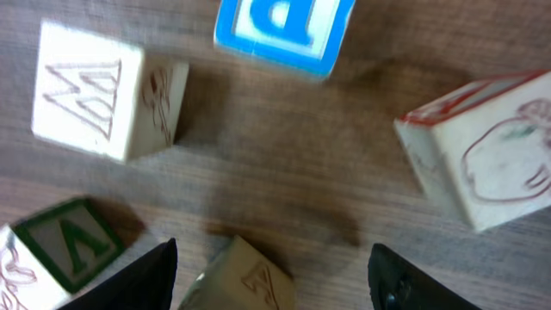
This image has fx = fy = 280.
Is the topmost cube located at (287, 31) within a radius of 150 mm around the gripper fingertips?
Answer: yes
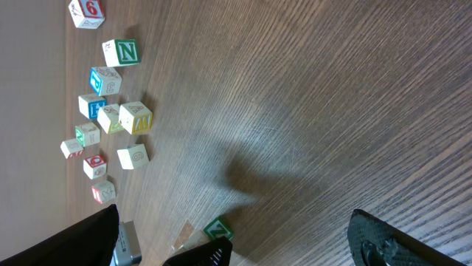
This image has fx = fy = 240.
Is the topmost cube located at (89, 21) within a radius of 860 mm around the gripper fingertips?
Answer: yes
